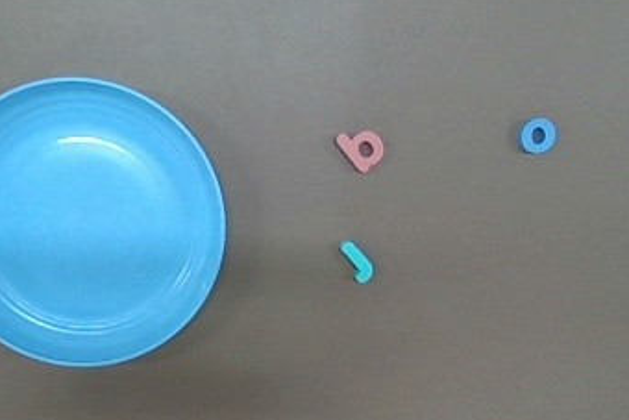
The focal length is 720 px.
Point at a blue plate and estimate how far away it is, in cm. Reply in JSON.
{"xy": [78, 211], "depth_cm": 50.3}
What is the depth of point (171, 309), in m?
0.51
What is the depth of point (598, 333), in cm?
55.3
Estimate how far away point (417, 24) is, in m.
0.49
